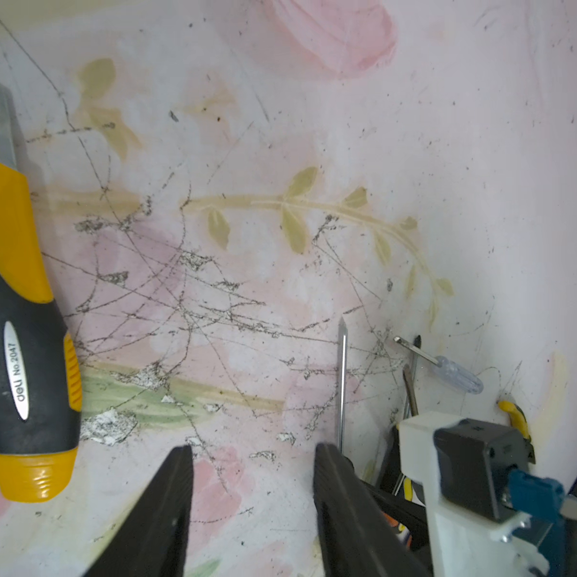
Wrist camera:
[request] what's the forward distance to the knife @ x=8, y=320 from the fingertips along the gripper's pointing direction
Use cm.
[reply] approximately 4.3cm
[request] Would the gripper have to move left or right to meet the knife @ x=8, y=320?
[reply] left
